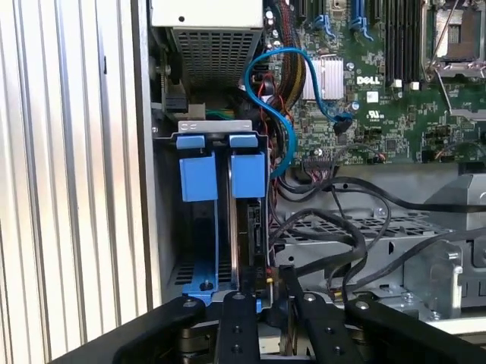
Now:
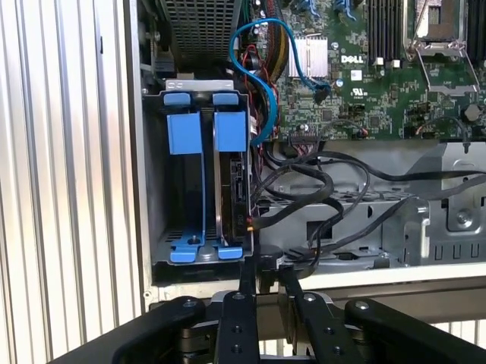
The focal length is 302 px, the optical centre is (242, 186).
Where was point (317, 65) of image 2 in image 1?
[332, 87]
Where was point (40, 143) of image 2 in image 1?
[41, 170]
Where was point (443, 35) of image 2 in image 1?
[464, 54]
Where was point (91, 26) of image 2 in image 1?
[94, 47]
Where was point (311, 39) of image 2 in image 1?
[326, 60]
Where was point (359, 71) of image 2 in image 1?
[375, 93]
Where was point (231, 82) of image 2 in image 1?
[249, 122]
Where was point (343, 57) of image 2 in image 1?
[359, 78]
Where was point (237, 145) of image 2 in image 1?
[255, 190]
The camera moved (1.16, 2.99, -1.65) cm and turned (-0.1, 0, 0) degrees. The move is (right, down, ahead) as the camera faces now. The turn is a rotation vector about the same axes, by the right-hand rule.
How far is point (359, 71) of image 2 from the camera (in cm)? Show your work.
In image 1: (375, 93)
Lens distortion: small
Without the rotation = (375, 93) rotated by (0.1, 0, 0) degrees = (375, 92)
Shift in y = 92 - 71 = 21 px
Pixels from centre = 92 - 186 = -94 px
Depth = (focal length * move down - pixels from centre * move ahead) / shift = (302 * 2.99 - (-94) * (-1.65)) / 21 = (902.98 - 155.1) / 21 = 747.88 / 21 = 35.6 cm
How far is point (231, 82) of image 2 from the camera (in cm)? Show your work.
In image 1: (249, 122)
Lens distortion: small
Without the rotation = (249, 122) rotated by (0.1, 0, 0) degrees = (249, 121)
Shift in y = 121 - 82 = 39 px
Pixels from centre = 121 - 186 = -65 px
Depth = (focal length * move down - pixels from centre * move ahead) / shift = (302 * 2.99 - (-65) * (-1.65)) / 39 = (902.98 - 107.25) / 39 = 795.73 / 39 = 20.4 cm
